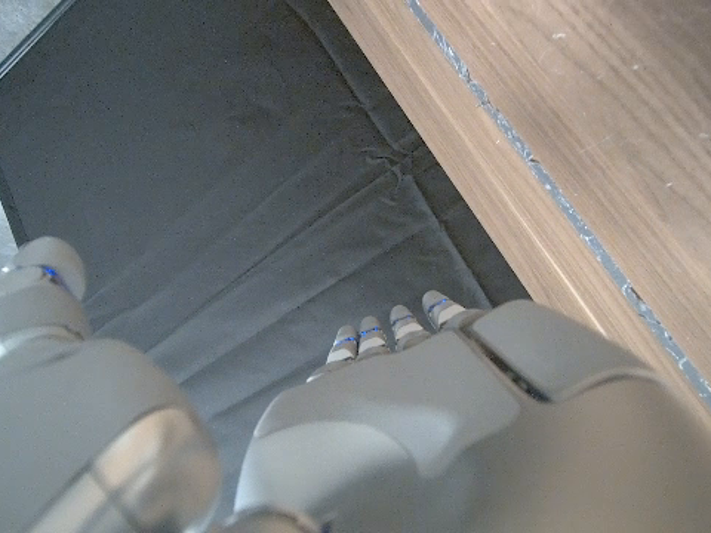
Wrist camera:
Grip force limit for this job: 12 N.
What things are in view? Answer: Grey robot hands, a dark sheet of fabric and a brown wood-grain surface are in view.
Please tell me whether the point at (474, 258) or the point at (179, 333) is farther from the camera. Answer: point at (179, 333)
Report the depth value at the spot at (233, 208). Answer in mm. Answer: 637
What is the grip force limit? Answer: 12 N
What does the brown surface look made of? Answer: Wood
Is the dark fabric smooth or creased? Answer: The dark fabric is creased.
